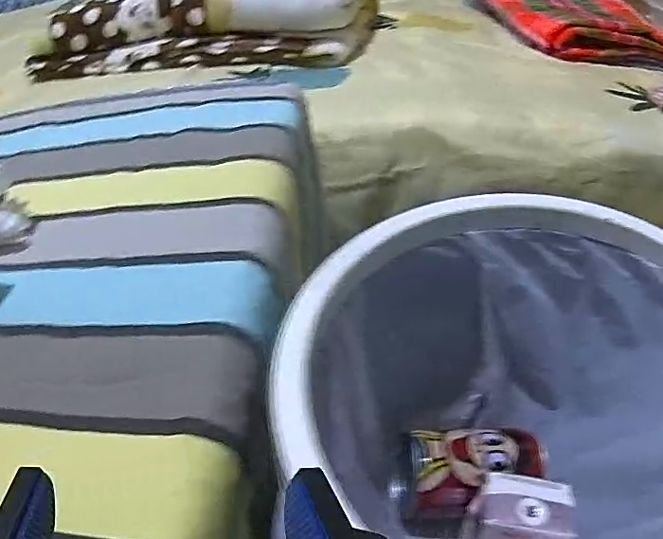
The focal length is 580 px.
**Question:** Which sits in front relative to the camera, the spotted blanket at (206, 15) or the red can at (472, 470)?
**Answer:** the red can

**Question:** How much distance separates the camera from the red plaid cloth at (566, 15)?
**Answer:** 74.8cm

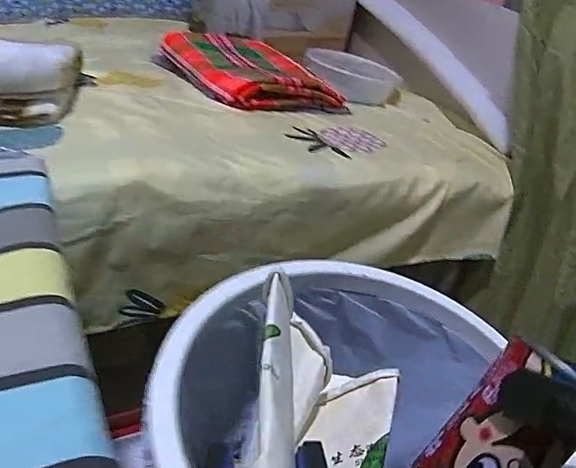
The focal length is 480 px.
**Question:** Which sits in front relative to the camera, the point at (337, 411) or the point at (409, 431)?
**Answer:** the point at (337, 411)

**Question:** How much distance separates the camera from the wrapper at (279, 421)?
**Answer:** 11.2cm

